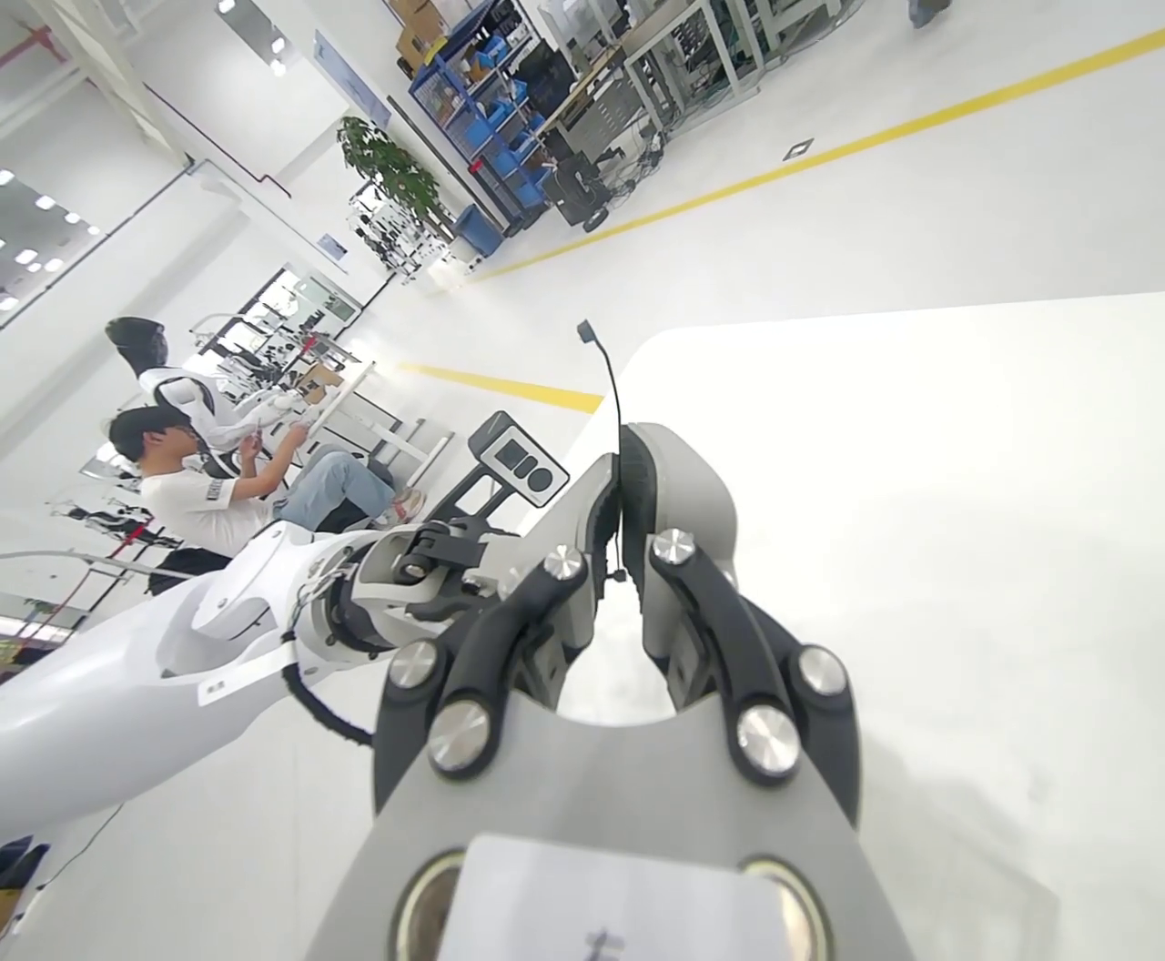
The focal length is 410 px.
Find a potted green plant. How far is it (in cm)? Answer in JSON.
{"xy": [374, 155], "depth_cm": 434.9}
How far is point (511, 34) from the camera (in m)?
3.819
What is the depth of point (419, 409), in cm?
346.0
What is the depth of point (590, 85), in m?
3.417
